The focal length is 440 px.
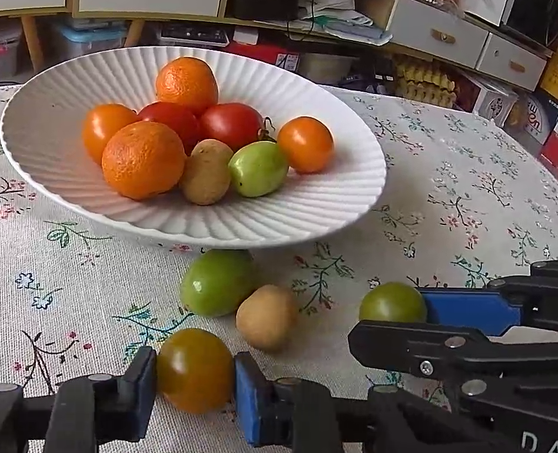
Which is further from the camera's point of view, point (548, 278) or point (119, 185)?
point (119, 185)

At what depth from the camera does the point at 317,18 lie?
1.14 m

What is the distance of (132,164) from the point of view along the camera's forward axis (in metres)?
0.17

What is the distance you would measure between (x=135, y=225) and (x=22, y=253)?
7.0 centimetres

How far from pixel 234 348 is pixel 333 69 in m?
1.27

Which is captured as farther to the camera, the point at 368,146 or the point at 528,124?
the point at 528,124

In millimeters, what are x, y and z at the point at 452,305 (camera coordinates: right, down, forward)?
(69, 29, 162)

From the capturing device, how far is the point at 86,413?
77 mm

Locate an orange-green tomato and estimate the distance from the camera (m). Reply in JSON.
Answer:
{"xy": [195, 370], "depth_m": 0.129}

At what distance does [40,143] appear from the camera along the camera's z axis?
0.19 meters

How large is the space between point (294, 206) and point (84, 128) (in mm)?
111

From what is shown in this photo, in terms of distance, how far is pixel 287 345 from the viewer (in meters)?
0.18

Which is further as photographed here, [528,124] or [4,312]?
[528,124]

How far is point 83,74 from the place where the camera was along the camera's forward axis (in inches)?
9.80

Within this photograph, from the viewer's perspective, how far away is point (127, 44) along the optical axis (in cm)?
102.7

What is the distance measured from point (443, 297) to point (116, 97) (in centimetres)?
22.0

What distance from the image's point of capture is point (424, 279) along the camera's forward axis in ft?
0.79

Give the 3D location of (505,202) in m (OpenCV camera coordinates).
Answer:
(0.206, -0.024, 0.357)
